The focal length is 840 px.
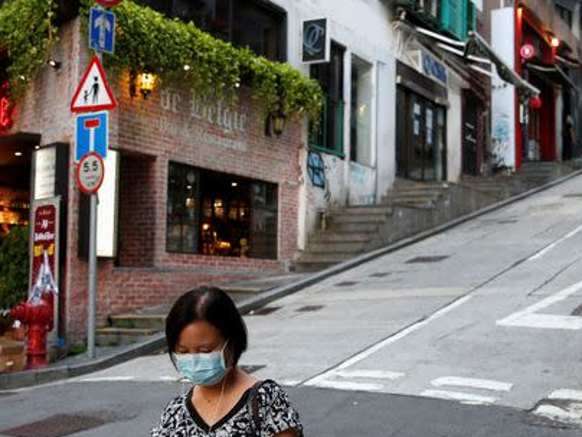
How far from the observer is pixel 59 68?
13.5 metres

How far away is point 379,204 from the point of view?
2088 centimetres

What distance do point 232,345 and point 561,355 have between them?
6752mm

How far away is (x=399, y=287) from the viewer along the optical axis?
45.0 feet

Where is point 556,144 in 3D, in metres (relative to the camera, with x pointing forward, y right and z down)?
(40.83, 13.20, -3.66)

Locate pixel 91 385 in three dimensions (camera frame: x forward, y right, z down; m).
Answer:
(9.50, -2.19, 1.85)

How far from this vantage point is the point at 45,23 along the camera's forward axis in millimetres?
13176

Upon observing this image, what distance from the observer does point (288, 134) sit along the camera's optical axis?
1775 cm

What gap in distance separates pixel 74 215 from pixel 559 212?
42.8ft

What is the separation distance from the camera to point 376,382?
26.4 feet

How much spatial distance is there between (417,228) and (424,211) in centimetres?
56

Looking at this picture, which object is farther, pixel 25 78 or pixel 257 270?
pixel 257 270

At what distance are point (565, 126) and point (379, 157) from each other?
23.4 m

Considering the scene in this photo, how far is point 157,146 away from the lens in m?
14.1

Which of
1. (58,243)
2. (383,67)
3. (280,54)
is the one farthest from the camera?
(383,67)

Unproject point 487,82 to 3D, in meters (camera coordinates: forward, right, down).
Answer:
(30.44, 7.22, -4.98)

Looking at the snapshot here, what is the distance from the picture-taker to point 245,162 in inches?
644

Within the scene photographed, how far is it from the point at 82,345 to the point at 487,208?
563 inches

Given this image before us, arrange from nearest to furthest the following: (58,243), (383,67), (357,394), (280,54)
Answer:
(357,394) < (58,243) < (280,54) < (383,67)

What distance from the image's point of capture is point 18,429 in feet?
24.7

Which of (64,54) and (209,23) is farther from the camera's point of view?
(209,23)

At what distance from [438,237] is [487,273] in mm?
5536

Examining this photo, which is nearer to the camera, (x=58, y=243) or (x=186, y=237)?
(x=58, y=243)
